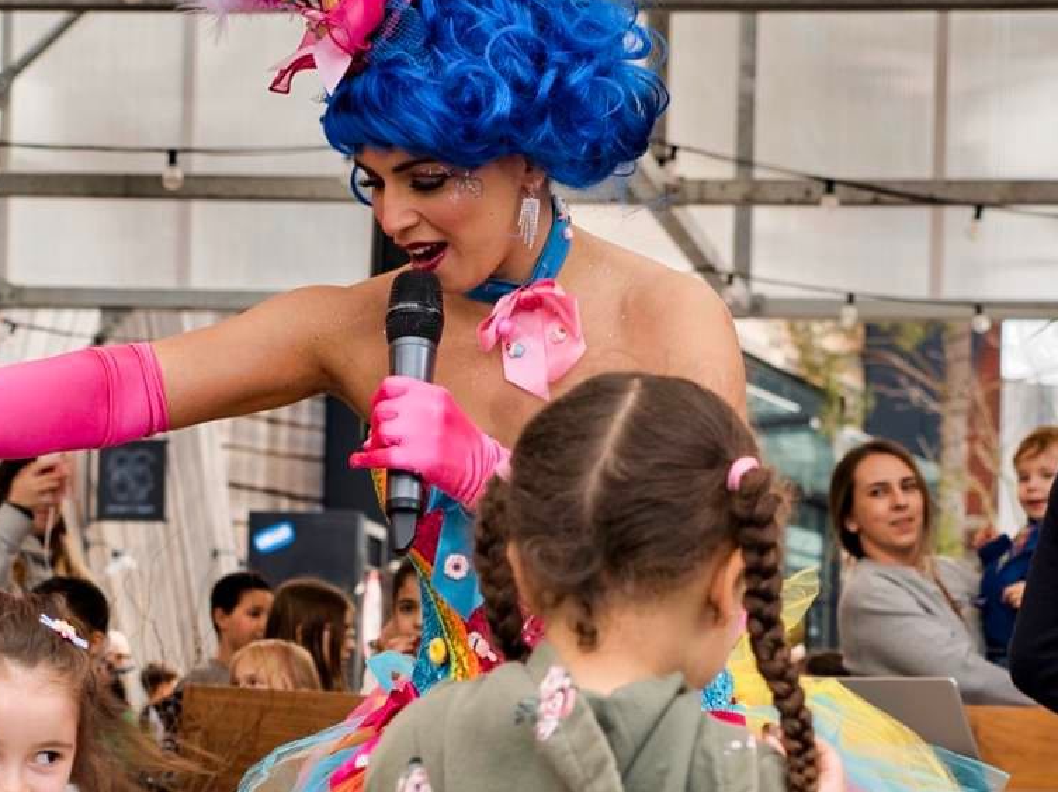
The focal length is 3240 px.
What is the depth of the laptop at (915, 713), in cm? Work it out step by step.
Edges: (853, 673), (980, 758)
Actual size ≈ 29.0 cm
Size in pixels = √((980 − 853)² + (758 − 673)²) = 153 px
Depth = focal length × actual size / size in pixels = 3240 × 29.0 / 153 = 614.1 cm
